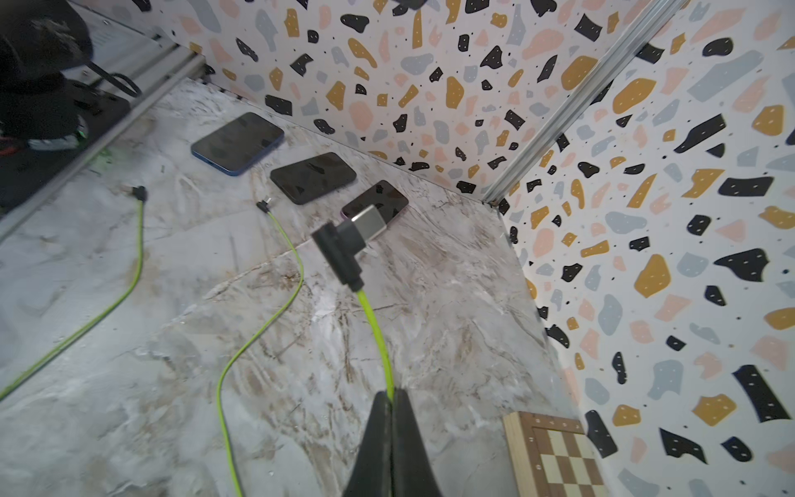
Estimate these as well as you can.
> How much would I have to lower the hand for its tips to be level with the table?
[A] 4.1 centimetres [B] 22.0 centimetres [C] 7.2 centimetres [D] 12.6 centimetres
B
